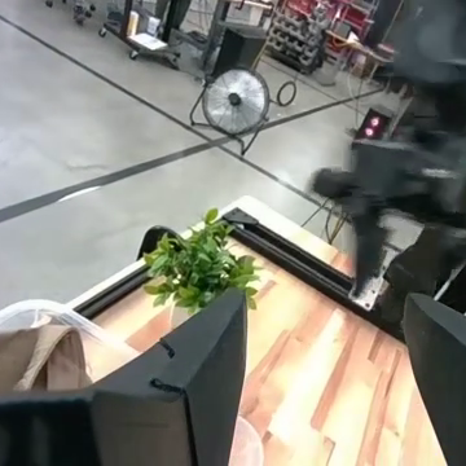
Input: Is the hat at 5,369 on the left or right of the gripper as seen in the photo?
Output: left
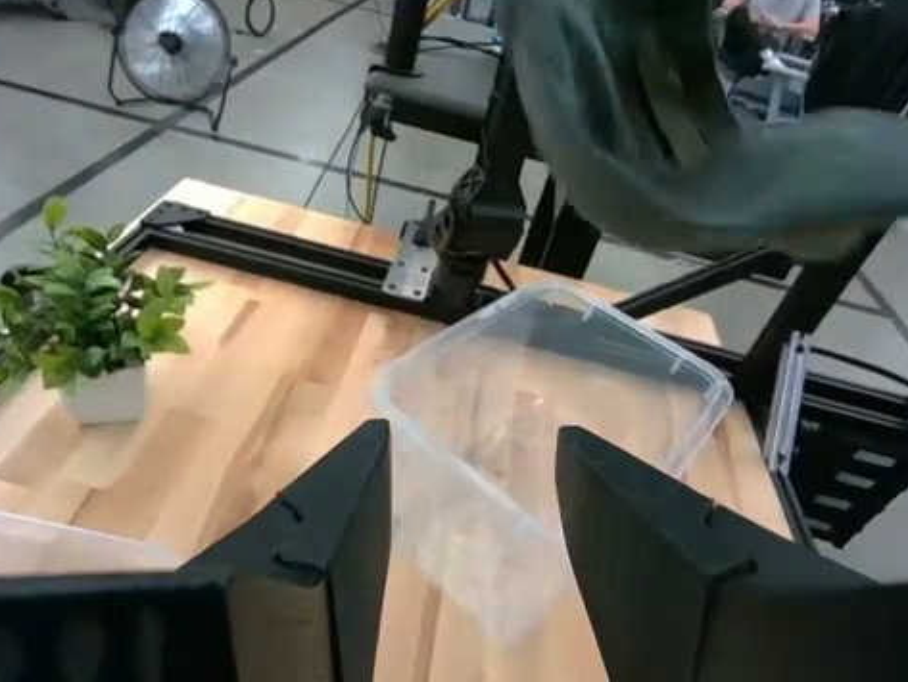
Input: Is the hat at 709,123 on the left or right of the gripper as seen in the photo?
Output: right
